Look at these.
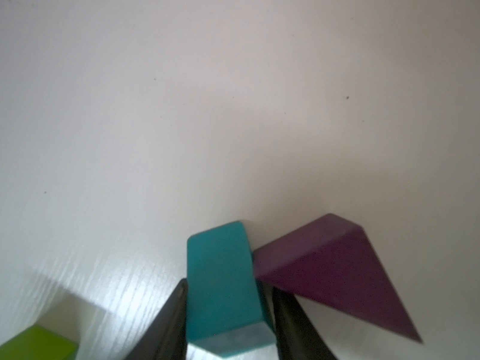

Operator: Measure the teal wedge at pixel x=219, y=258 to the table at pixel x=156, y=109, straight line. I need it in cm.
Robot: 7.8cm.
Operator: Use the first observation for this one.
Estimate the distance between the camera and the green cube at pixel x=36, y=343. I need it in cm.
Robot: 9.6cm.
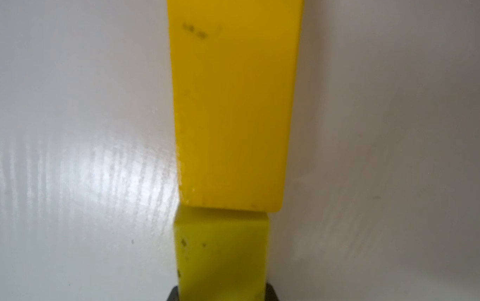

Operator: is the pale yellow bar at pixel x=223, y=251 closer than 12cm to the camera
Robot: Yep.
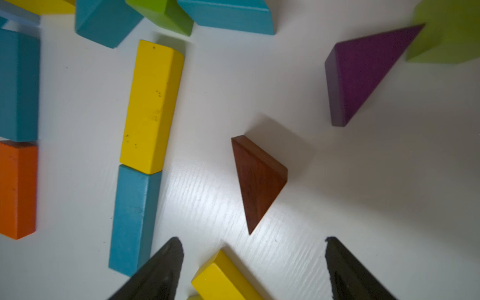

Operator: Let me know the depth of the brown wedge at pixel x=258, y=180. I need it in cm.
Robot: 10.9cm.
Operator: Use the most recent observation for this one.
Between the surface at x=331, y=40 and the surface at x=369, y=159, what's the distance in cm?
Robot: 7.9cm.
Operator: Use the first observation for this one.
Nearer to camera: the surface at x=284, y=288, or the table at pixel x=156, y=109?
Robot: The surface at x=284, y=288.
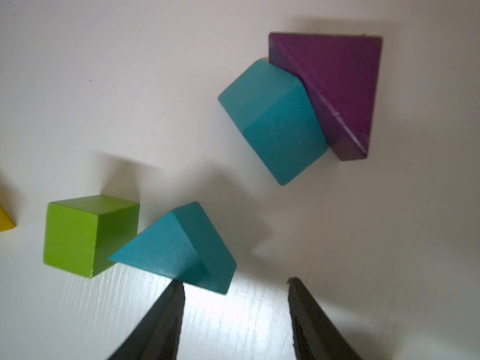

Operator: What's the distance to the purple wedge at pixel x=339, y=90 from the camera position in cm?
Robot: 7.4cm.
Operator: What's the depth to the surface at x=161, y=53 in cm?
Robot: 11.2cm.
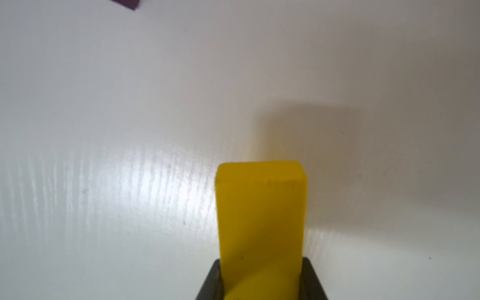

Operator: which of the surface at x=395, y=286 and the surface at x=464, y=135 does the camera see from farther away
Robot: The surface at x=395, y=286.
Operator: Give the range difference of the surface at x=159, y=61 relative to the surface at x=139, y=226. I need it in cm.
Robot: -2.4cm.
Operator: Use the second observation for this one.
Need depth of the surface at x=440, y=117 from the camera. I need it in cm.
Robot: 7.5cm.
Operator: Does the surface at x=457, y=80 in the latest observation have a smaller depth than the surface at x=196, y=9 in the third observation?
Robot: Yep.
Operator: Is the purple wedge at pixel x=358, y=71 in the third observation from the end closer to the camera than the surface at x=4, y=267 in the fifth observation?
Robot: Yep.
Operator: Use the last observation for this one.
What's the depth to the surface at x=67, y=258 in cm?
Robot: 12.6cm.
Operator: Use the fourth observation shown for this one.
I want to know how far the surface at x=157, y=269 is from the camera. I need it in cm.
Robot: 8.9cm.
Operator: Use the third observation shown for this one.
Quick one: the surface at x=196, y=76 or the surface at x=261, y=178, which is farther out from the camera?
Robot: The surface at x=196, y=76.
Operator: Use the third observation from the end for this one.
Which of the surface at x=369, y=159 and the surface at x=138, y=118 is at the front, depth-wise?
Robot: The surface at x=369, y=159.
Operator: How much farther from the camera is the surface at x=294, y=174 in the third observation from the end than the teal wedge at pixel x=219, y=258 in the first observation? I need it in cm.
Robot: 4.3cm.
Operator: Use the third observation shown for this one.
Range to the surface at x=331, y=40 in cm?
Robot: 11.5cm.
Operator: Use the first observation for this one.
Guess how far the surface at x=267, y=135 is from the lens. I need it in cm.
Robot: 10.2cm.
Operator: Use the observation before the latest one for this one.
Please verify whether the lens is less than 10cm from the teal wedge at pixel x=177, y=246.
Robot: Yep.
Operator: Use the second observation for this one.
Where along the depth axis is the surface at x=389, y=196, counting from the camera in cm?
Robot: 8.2cm.
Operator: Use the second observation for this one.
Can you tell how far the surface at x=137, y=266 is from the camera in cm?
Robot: 9.0cm.
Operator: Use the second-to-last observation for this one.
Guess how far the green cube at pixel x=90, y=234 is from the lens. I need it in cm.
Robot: 9.3cm.
